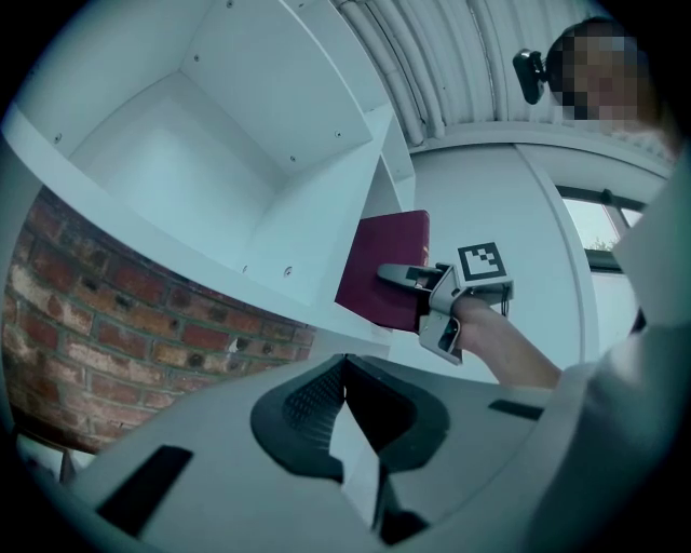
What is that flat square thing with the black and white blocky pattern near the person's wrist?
A fiducial marker tag
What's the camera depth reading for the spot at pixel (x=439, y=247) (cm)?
72.9
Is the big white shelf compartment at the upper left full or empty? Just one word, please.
Empty
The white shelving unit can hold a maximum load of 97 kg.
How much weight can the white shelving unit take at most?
97 kg
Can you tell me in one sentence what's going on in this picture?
A person wearing a head-mounted device uses a hand-held gripper to hold a dark red book at a white shelving unit, with a brick wall behind it.
